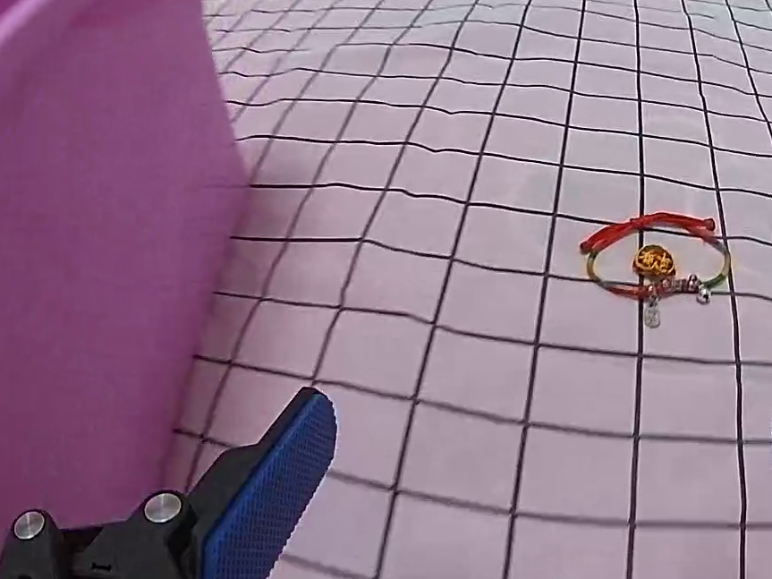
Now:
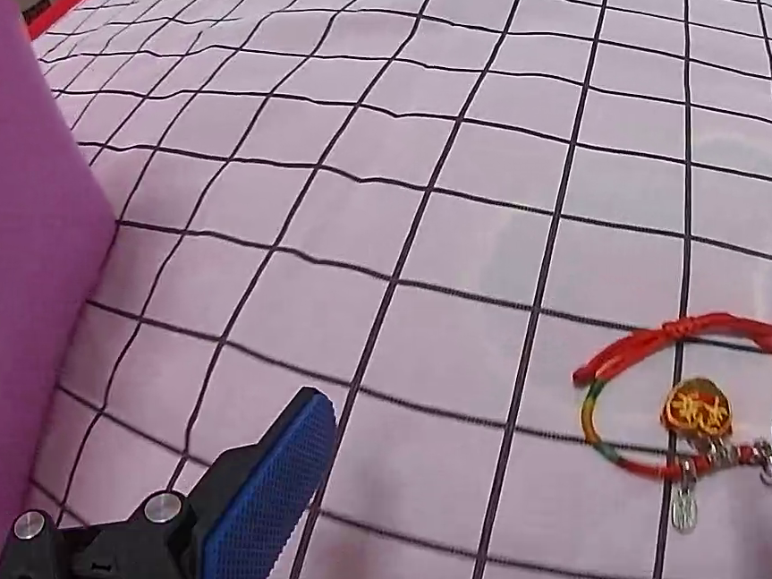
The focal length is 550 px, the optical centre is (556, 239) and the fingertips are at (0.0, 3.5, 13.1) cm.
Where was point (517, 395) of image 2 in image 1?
[547, 261]
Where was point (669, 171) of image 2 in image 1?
[628, 140]
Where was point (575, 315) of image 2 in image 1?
[578, 217]
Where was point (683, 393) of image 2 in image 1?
[644, 251]
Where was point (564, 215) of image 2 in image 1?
[565, 165]
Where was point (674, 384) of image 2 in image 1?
[639, 248]
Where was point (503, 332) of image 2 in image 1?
[535, 227]
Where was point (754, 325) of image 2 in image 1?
[685, 219]
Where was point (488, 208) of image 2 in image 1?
[518, 164]
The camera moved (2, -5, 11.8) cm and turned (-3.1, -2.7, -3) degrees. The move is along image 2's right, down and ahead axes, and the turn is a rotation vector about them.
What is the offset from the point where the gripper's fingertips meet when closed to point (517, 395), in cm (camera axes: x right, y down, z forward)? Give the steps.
Match in image 1: (547, 261)
Lens distortion: small
Corrected for the turn = (547, 261) rotated by (3.1, 2.7, 3) degrees = (573, 231)
Parallax in y = 231 - 395 = -164 px
Pixels from centre = 231 - 239 = -8 px
Depth = (focal length · move down - pixels from centre · move ahead) / parallax = (550 · (-5) - (-8) · 11.8) / (-164) = (-2750 - (-94.4)) / (-164) = -2655.6 / (-164) = 16.2 cm
Right of the camera = (x - centre x) · depth / focal length = (517 - 556) · 16.2 / 550 = -1.1 cm
Down from the camera = (y - centre y) · depth / focal length = (395 - 239) · 16.2 / 550 = 4.6 cm
From the fingertips = (right, down, depth) - fingertips = (-1.1, 4.6, 16.2) - (0.0, 3.5, 13.1) = (-1.1, 1.1, 3.1) cm
Would the fingertips close on that exact spot? no
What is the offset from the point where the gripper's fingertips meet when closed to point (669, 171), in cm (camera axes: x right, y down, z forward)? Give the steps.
Match in image 1: (628, 140)
Lens distortion: small
Corrected for the turn = (628, 140) rotated by (3.1, 2.7, 3) degrees = (661, 113)
Parallax in y = 113 - 171 = -58 px
Pixels from centre = 113 - 239 = -126 px
Depth = (focal length · move down - pixels from centre · move ahead) / parallax = (550 · (-5) - (-126) · 11.8) / (-58) = (-2750 - (-1486.8)) / (-58) = -1263.2 / (-58) = 21.8 cm
Right of the camera = (x - centre x) · depth / focal length = (669 - 556) · 21.8 / 550 = 4.5 cm
Down from the camera = (y - centre y) · depth / focal length = (171 - 239) · 21.8 / 550 = -2.7 cm
From the fingertips = (right, down, depth) - fingertips = (4.5, -2.7, 21.8) - (0.0, 3.5, 13.1) = (4.5, -6.2, 8.7) cm
Would the fingertips close on that exact spot? no
